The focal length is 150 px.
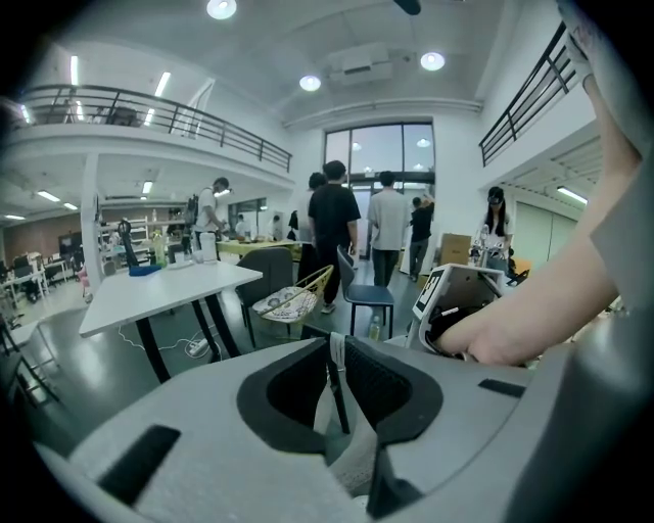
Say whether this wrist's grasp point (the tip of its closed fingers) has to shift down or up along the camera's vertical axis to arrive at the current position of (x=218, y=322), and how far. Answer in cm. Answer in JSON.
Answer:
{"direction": "down", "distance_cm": 23.6}

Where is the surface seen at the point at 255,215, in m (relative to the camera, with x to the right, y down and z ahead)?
(-3.124, -1.872, 5.746)

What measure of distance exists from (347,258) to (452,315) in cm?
121.3

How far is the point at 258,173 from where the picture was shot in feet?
12.117

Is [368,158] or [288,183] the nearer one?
[368,158]

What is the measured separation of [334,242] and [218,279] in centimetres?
112.0

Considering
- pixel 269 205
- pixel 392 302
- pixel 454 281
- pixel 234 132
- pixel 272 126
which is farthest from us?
pixel 269 205

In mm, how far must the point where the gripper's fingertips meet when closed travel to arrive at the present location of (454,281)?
127

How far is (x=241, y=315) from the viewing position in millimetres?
1563

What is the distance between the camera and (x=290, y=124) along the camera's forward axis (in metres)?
4.052

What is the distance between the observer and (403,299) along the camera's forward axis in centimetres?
211.5

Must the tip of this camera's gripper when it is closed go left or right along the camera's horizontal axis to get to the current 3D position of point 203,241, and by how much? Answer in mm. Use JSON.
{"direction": "left", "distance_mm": 751}

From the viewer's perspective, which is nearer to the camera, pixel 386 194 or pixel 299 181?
pixel 386 194

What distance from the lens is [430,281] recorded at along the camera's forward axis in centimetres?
17.3

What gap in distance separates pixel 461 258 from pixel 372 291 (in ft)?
8.321

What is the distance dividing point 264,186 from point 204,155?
235.1 centimetres

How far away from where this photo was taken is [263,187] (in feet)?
15.569

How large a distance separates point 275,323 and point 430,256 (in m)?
3.450

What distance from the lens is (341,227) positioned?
4.887 ft

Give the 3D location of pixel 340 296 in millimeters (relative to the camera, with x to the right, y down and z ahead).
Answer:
(110, 518, 2204)

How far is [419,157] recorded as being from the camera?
3.555 metres

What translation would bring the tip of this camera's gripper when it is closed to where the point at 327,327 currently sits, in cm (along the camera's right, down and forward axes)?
(-6.5, 61.1, 136.5)

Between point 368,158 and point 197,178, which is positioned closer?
point 197,178

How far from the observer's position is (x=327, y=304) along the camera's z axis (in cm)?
175.9

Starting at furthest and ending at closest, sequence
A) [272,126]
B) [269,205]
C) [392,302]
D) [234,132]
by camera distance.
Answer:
[269,205], [272,126], [234,132], [392,302]

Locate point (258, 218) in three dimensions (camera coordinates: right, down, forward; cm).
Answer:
(-289.9, -166.6, 551.2)

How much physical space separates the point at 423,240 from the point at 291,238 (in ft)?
12.577
